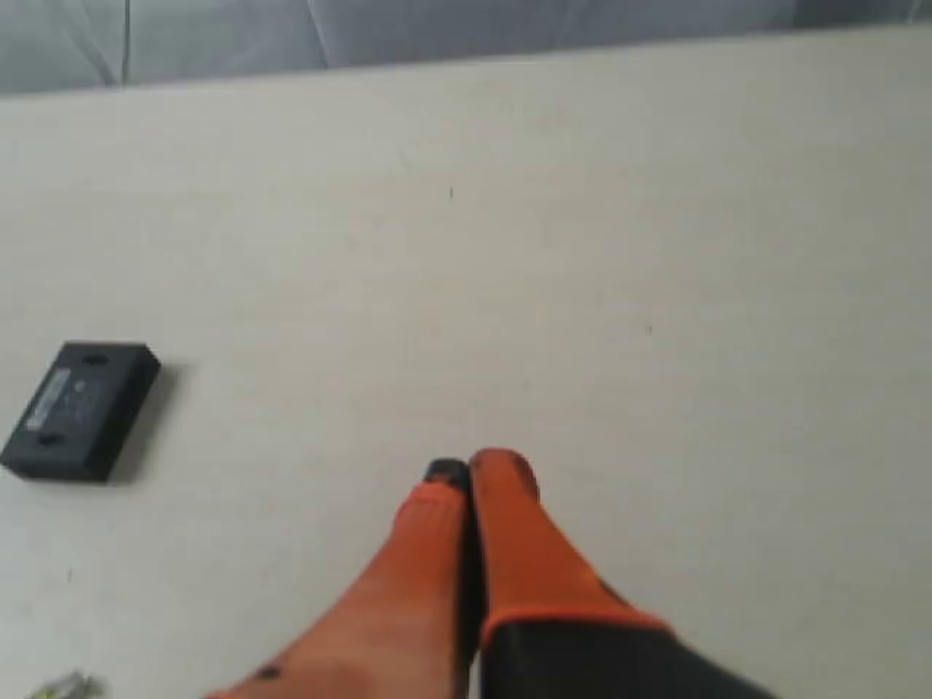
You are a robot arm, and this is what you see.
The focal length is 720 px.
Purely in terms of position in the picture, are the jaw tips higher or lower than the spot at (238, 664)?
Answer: higher
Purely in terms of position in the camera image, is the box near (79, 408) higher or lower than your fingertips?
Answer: higher
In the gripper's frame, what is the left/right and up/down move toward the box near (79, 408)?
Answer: left: 212 mm and down: 113 mm
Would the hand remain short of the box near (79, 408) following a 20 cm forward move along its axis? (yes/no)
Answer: yes
